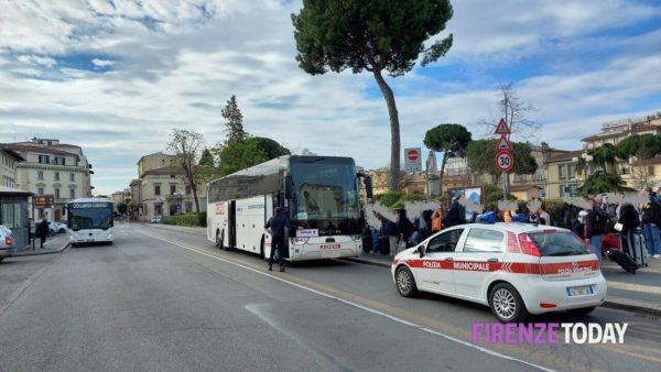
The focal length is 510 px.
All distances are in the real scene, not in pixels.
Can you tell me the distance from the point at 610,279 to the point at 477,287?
4.66m

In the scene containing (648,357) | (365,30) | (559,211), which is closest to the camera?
(648,357)

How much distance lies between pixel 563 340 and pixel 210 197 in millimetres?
20986

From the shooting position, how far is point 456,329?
729cm

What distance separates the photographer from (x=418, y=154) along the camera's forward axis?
17453 millimetres

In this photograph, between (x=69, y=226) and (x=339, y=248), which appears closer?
(x=339, y=248)

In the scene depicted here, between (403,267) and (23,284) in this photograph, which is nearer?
(403,267)

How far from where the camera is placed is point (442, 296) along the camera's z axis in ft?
31.9

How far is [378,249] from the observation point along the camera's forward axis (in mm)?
18594

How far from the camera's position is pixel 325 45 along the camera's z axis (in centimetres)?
2491

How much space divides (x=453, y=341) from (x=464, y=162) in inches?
2750

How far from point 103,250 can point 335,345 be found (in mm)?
22199

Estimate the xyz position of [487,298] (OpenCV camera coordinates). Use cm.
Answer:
(245, 176, 792)

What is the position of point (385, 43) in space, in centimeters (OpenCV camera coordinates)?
(250, -654, 2327)

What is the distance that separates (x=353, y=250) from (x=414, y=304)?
6.00 meters

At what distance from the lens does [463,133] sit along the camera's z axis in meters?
66.2

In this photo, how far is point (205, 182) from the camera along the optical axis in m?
59.9

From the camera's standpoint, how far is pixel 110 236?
2911cm

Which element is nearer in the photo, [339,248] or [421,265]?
[421,265]

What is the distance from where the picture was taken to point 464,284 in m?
8.38

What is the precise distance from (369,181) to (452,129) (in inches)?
2103

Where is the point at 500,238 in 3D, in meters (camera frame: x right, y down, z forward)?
(2.66, 0.82, 7.94)

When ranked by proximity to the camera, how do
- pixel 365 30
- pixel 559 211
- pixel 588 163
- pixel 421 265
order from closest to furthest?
1. pixel 421 265
2. pixel 559 211
3. pixel 365 30
4. pixel 588 163
